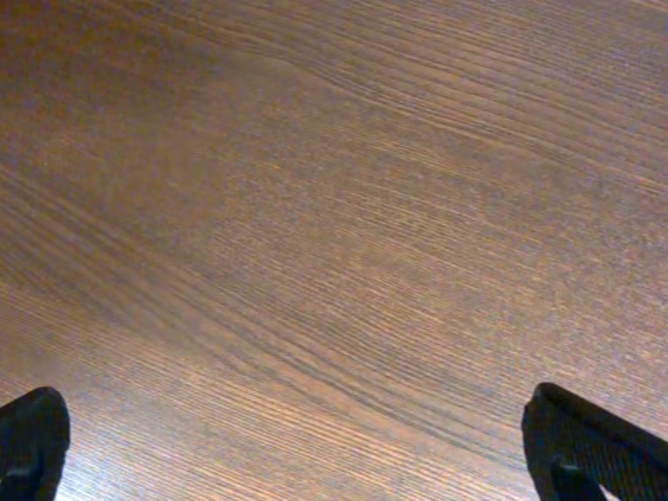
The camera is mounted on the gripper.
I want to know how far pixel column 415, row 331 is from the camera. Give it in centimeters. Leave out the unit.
25.1
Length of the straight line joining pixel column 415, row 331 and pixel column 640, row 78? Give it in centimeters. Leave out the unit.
19.3
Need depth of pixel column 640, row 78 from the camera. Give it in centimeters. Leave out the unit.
26.6
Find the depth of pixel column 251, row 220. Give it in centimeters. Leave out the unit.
26.0
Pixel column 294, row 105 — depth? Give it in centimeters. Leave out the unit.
26.7
